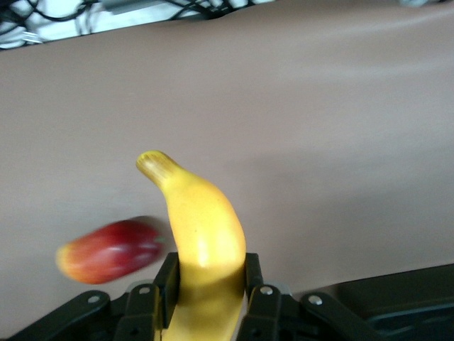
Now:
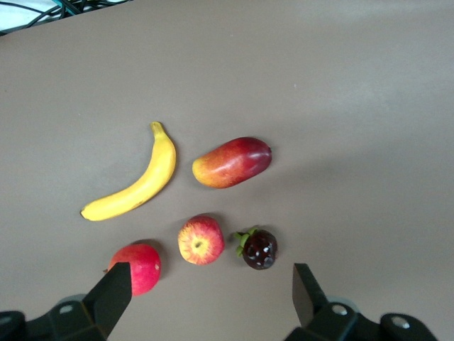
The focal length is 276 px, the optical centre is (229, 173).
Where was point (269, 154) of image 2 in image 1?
[153, 245]
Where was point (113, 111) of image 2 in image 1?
out of view
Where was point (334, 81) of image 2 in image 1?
[254, 154]
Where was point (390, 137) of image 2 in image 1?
[324, 228]
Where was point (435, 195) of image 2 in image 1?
hidden
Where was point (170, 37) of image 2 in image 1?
[60, 92]
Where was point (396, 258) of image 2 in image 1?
out of view
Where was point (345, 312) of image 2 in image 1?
on the gripper
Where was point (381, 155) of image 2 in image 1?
[313, 250]
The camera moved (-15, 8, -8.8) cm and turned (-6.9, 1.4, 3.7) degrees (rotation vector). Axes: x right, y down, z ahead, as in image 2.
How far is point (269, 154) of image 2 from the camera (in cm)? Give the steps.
In image 1: (153, 245)
Lens distortion: small
Without the rotation = (153, 245) rotated by (6.9, -1.4, -3.7) degrees = (151, 216)
Parallax in x = 151 − 269 = -118 px
Pixels from centre = 151 − 229 = -78 px
Depth = (focal length × move right − pixels from centre × move ahead) ÷ parallax = (276 × (-15) − (-78) × (-8.8)) ÷ (-118) = (-4140 − 686.4) ÷ (-118) = -4826.4 ÷ (-118) = 40.9 cm
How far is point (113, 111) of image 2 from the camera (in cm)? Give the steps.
In image 1: out of view, so can't triangulate
Depth by eye ≈ 44.3 cm
